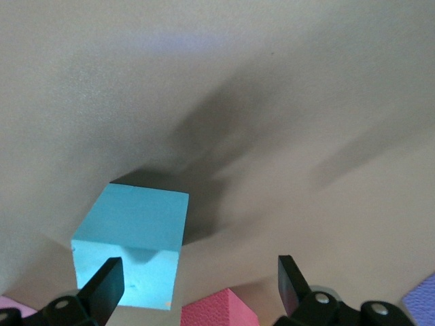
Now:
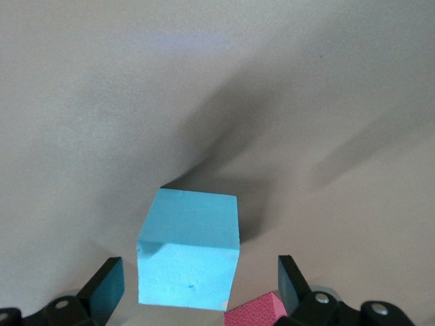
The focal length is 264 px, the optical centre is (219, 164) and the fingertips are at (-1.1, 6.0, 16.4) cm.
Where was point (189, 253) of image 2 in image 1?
[128, 253]
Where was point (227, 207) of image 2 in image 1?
[176, 206]
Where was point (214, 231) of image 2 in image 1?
[156, 231]
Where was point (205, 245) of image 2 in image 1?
[144, 245]
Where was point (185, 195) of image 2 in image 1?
[134, 192]
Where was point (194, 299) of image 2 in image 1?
[136, 298]
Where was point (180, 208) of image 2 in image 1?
[126, 205]
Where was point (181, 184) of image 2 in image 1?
[135, 179]
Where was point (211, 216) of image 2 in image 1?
[157, 215]
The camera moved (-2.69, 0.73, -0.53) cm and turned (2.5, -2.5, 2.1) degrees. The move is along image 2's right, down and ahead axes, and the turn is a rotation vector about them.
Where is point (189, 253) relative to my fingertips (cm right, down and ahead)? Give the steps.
Match in image 1: (128, 253)
Lens distortion: small
Corrected for the turn = (128, 253) rotated by (-2.5, 2.5, -2.1) degrees = (143, 268)
Disparity in x = 143 - 189 = -46 px
Pixels from centre = 143 - 219 = -76 px
Depth = (focal length × move right - pixels from centre × move ahead) / disparity = (264 × (-2.69) - (-76) × (-0.53)) / (-46) = (-710.16 - 40.28) / (-46) = -750.44 / (-46) = 16.3 cm
Right of the camera = (x - centre x) × depth / focal length = (189 - 219) × 16.3 / 264 = -1.9 cm
Down from the camera = (y - centre y) × depth / focal length = (253 - 164) × 16.3 / 264 = 5.5 cm
From the fingertips = (right, down, depth) - fingertips = (-1.9, 5.5, 16.3) - (-1.1, 6.0, 16.4) = (-0.8, -0.5, -0.1) cm
Between the fingers? yes
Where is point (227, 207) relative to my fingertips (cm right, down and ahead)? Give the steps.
Match in image 1: (176, 206)
Lens distortion: small
Corrected for the turn = (176, 206) rotated by (-2.5, 2.5, -2.1) degrees = (189, 219)
Disparity in x = 189 - 227 = -38 px
Pixels from centre = 189 - 219 = -30 px
Depth = (focal length × move right - pixels from centre × move ahead) / disparity = (264 × (-2.69) - (-30) × (-0.53)) / (-38) = (-710.16 - 15.9) / (-38) = -726.06 / (-38) = 19.1 cm
Right of the camera = (x - centre x) × depth / focal length = (227 - 219) × 19.1 / 264 = 0.6 cm
Down from the camera = (y - centre y) × depth / focal length = (207 - 164) × 19.1 / 264 = 3.1 cm
From the fingertips = (right, down, depth) - fingertips = (0.6, 3.1, 19.1) - (-1.1, 6.0, 16.4) = (1.7, -2.9, 2.7) cm
Between the fingers? no
